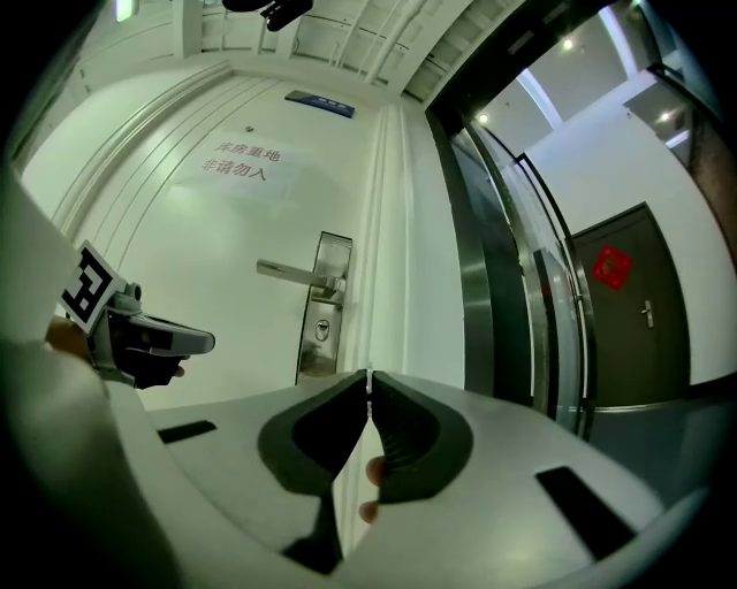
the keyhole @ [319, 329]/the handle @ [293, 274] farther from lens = the keyhole
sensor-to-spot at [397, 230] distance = 38 cm
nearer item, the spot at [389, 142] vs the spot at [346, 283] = the spot at [346, 283]
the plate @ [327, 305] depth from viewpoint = 32 cm
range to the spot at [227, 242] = 27 cm
